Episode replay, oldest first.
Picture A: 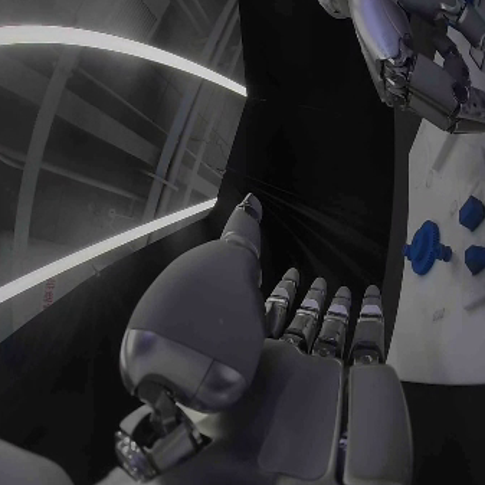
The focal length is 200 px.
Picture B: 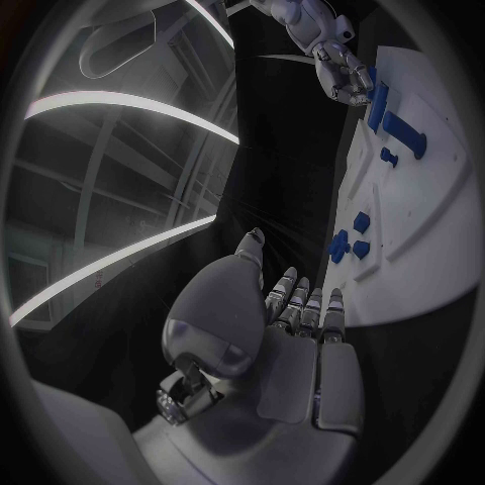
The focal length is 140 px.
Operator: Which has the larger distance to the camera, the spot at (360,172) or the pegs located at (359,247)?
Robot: the spot at (360,172)
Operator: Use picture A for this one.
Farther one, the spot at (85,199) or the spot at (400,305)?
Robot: the spot at (85,199)
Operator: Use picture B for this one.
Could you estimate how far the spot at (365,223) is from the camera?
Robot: 13 cm
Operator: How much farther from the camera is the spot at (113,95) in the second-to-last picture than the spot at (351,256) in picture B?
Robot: 166 cm
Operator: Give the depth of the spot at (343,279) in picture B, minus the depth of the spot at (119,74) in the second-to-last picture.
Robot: -161 cm
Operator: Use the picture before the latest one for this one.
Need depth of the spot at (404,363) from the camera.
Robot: 16 cm
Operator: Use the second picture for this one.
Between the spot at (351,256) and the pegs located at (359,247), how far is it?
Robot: 6 cm
